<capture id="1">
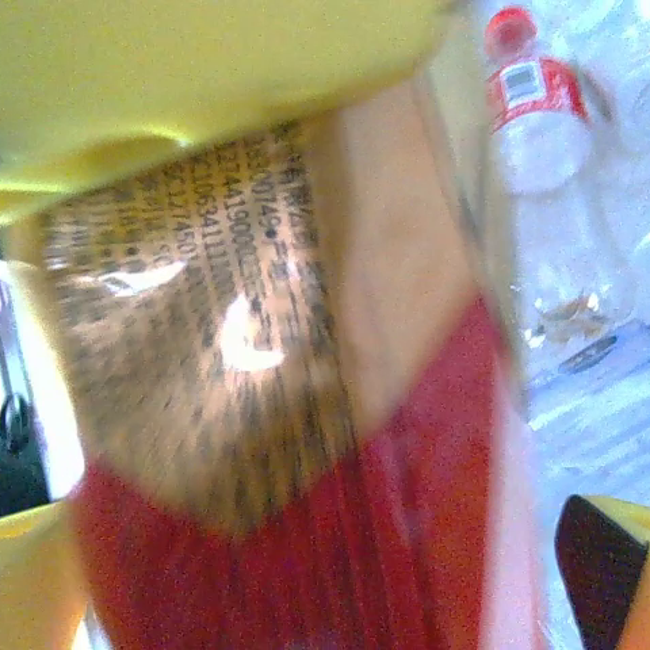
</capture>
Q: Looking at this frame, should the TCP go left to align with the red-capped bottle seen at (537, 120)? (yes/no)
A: No.
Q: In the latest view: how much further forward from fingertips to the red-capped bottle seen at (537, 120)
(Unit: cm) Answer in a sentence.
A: Only counting the approach direction, the red-capped bottle seen at (537, 120) is forward of the fingertip plane by 23.3 centimetres.
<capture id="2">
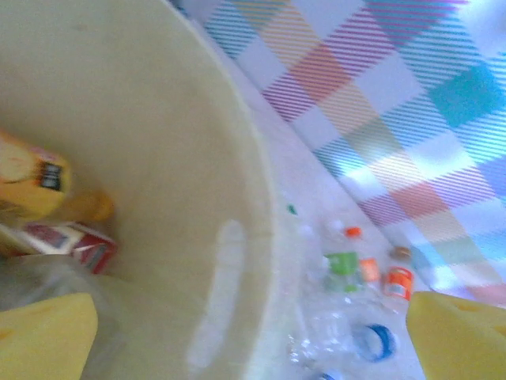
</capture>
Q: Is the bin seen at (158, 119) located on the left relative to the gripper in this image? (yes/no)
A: Yes.
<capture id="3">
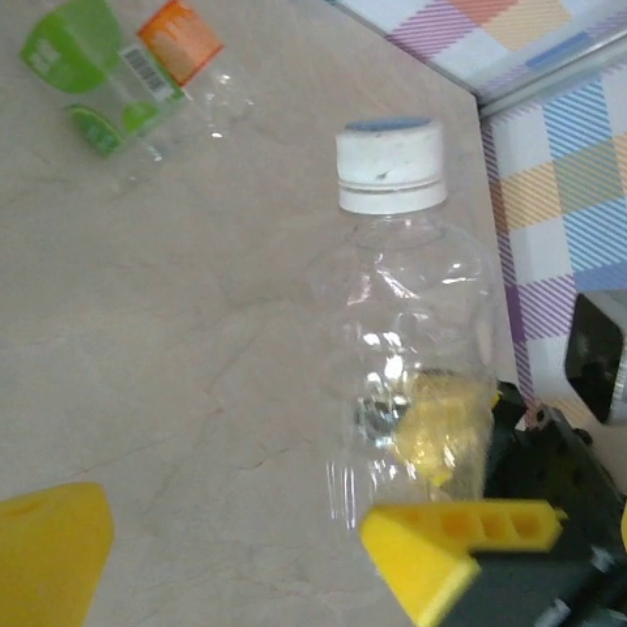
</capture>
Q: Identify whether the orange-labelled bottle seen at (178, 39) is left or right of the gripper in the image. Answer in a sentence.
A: Relative to my fingers, the orange-labelled bottle seen at (178, 39) is on my left.
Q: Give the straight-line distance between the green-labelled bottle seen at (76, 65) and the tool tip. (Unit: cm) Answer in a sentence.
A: Measured at the fingertips, my distance to the green-labelled bottle seen at (76, 65) is 31.4 centimetres.
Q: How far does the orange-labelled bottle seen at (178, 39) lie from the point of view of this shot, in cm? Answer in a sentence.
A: The range from the camera to the orange-labelled bottle seen at (178, 39) is 33.9 centimetres.
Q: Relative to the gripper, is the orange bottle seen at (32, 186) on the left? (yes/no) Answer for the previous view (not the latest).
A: Yes.
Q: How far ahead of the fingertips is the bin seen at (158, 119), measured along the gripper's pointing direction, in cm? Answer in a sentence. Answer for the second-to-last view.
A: Counting only the direction the gripper points, the bin seen at (158, 119) is ahead of the jaw tips by 15.0 centimetres.
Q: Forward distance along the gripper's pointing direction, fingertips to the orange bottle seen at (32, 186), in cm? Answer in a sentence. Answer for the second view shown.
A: Looking down the gripper's axis, the fingertips are behind the orange bottle seen at (32, 186) by 14.9 centimetres.
